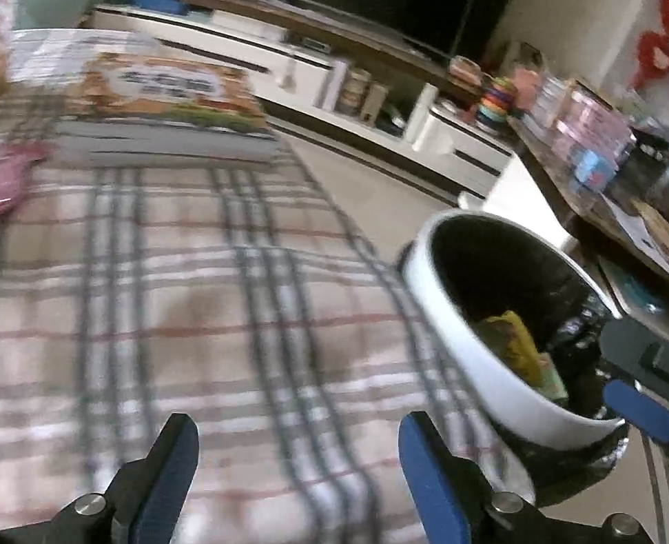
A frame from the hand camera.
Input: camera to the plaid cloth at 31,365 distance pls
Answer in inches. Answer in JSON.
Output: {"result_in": 6}
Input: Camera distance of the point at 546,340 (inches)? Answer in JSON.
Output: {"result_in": 14}
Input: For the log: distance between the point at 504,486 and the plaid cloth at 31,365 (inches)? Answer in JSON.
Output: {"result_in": 9}
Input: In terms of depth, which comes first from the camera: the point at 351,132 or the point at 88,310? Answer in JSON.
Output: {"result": "point at 88,310"}
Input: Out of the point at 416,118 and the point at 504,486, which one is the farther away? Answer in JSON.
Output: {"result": "point at 416,118"}
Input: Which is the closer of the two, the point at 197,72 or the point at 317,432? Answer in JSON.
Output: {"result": "point at 317,432"}
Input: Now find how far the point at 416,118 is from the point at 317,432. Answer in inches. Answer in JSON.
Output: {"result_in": 66}
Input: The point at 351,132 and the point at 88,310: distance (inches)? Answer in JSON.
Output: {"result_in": 62}
